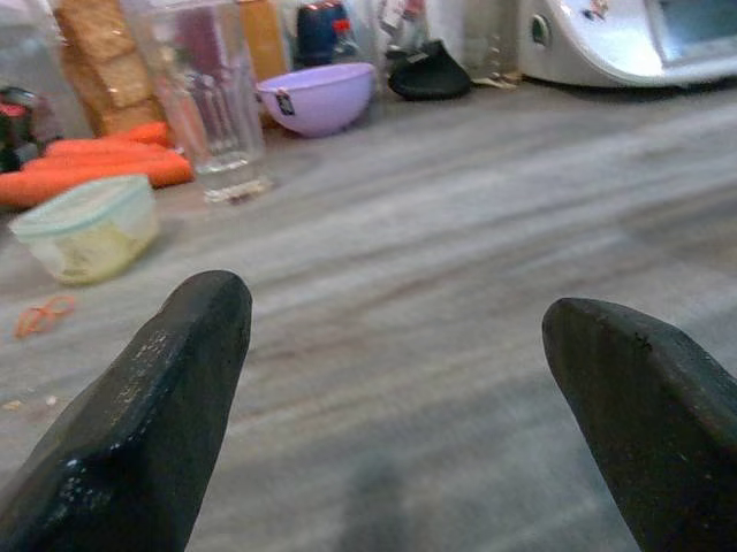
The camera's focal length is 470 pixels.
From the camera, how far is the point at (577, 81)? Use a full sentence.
The point at (577, 81) has a depth from the camera of 19.1 inches.
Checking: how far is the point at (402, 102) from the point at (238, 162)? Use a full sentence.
The straight-line distance between the point at (402, 102) and the point at (238, 162) is 11.8 inches.
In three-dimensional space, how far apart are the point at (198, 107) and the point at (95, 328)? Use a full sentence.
The vector from the point at (198, 107) to the point at (95, 328) has a length of 7.2 inches.
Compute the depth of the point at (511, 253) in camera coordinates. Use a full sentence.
The range from the camera to the point at (511, 253) is 9.5 inches.
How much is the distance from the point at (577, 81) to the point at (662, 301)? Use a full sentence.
The 3D distance between the point at (577, 81) and the point at (662, 301) comes to 14.7 inches.
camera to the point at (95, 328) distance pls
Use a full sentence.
Seen from the camera, the point at (95, 328) lies at a depth of 9.6 inches.
